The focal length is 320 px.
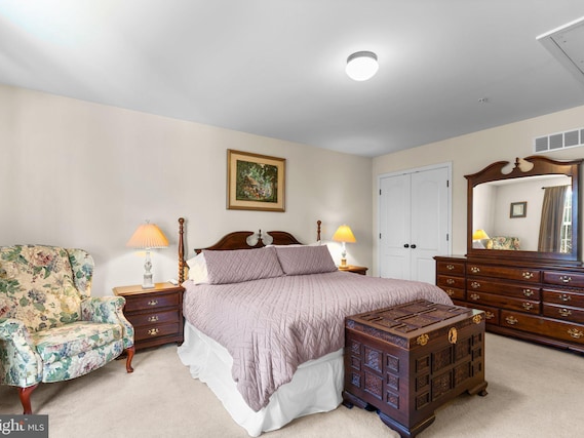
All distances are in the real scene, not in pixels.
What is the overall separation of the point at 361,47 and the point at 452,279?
3010 mm

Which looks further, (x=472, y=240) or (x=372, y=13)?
(x=472, y=240)

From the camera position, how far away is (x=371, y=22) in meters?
1.95

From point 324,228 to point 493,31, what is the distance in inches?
133

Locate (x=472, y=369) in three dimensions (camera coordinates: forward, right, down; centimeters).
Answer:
(215, 125, 105)

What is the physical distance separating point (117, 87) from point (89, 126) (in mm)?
622

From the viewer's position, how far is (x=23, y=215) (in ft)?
9.80

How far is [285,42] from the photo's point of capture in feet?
7.19

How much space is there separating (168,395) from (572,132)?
456 centimetres

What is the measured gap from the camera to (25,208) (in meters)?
3.00

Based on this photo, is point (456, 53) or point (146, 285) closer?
point (456, 53)

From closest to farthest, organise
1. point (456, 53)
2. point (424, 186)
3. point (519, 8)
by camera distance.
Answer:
point (519, 8)
point (456, 53)
point (424, 186)

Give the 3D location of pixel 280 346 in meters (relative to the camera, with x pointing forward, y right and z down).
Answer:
(1.84, -0.06, 0.73)

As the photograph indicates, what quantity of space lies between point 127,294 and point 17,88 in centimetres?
211

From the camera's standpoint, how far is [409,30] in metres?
2.01

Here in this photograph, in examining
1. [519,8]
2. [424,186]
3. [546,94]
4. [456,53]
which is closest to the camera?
[519,8]

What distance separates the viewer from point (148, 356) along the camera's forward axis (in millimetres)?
3084

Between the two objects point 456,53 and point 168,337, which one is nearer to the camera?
point 456,53

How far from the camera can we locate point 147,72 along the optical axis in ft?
8.71

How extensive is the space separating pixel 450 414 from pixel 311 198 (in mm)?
3332

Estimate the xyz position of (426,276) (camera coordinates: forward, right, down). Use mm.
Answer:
(4729, 2038, 869)

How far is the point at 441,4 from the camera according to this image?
5.84 feet

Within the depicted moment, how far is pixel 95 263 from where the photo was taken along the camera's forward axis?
3.30 metres
